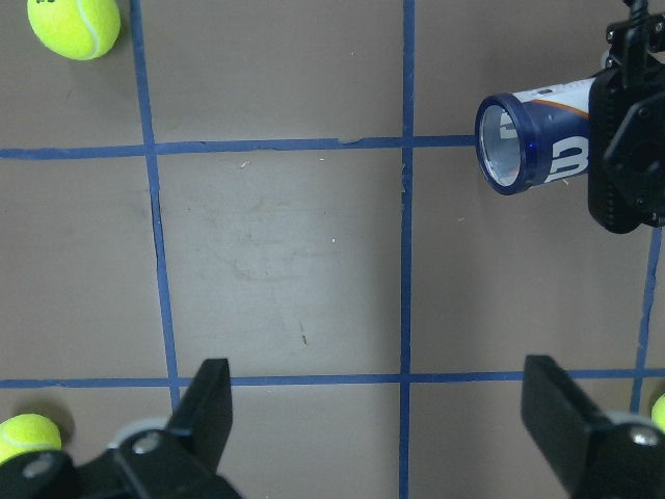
distance camera to the can at (532, 132) (centimeters): 33
claw alignment to the can at (532, 132) (centimeters; use signs: + is right and down): (+11, -8)
